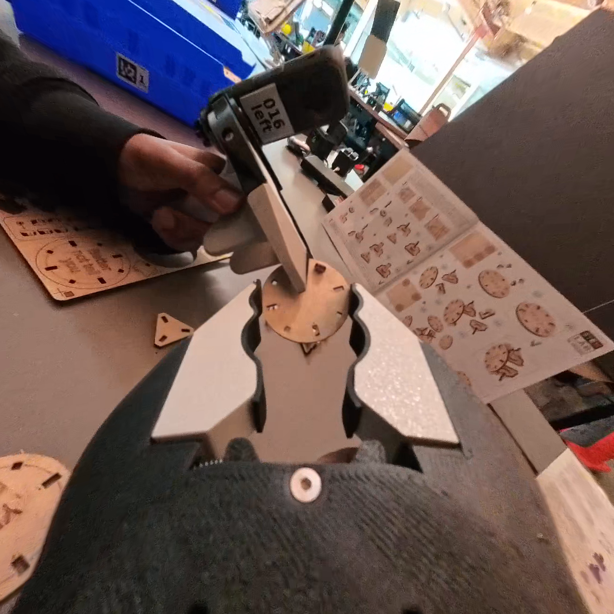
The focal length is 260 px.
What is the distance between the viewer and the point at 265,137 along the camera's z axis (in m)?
0.223

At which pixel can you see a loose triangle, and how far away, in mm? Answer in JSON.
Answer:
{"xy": [169, 329], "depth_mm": 197}

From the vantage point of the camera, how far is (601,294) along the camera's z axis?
0.258 metres

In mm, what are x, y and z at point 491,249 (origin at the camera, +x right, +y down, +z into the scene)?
(218, -68, 303)

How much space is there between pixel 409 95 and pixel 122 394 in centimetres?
658.4

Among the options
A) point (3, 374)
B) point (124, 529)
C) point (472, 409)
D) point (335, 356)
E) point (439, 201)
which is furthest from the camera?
point (439, 201)

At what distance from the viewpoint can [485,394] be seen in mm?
281

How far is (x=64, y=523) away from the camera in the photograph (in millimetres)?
48

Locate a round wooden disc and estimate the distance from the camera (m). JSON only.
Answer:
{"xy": [309, 315], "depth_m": 0.149}

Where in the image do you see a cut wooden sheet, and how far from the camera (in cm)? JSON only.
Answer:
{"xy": [83, 262], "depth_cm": 19.2}

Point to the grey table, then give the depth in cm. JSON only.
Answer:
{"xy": [83, 365], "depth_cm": 15.8}

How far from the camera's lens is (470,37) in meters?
4.936

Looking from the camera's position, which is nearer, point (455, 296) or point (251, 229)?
point (251, 229)

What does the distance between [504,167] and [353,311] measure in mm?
370

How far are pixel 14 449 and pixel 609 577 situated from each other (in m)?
0.555

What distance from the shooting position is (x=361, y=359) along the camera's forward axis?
87mm

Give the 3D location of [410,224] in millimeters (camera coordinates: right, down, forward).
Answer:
(147, -116, 365)

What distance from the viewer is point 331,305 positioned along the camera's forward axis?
0.151 meters

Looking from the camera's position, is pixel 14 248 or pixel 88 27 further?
pixel 88 27

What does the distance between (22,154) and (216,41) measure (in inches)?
19.05

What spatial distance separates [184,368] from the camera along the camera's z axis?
0.080 metres
